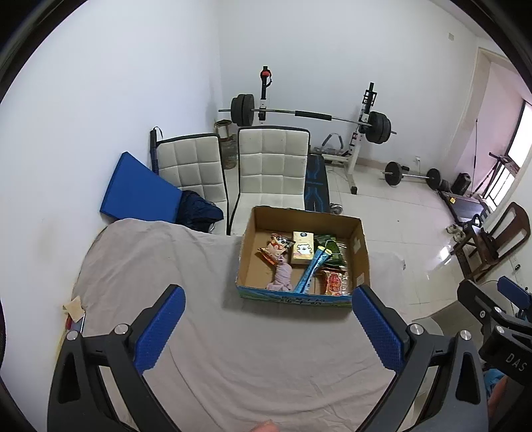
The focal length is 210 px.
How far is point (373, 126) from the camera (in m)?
1.533
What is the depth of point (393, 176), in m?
2.008
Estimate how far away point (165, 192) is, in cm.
93.9
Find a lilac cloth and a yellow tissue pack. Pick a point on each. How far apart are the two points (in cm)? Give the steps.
Lilac cloth: at (282, 276), depth ≈ 52.0 cm
Yellow tissue pack: at (302, 253), depth ≈ 56.2 cm
Gap across the image ≈ 8.0 cm
Depth gap = 56.2 − 52.0 = 4.2 cm
Total distance = √(gap across the image² + depth gap²) = √(8.0² + 4.2²) = 9.0 cm
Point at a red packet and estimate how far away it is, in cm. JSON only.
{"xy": [334, 282], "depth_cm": 51.9}
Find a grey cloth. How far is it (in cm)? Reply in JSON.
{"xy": [166, 266], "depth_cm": 55.1}
